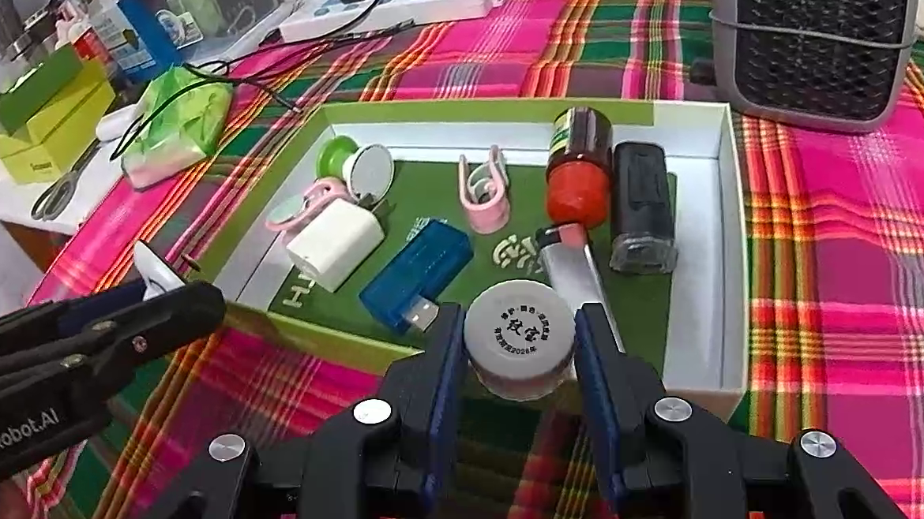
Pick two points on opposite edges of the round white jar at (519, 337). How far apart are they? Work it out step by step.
Real size ≈ 3.0 cm
Edges: (519, 279), (519, 401)
Apparent size = 401 - 279 = 122 px
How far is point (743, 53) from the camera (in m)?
0.23
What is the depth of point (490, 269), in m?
0.21
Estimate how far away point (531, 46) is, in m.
0.38
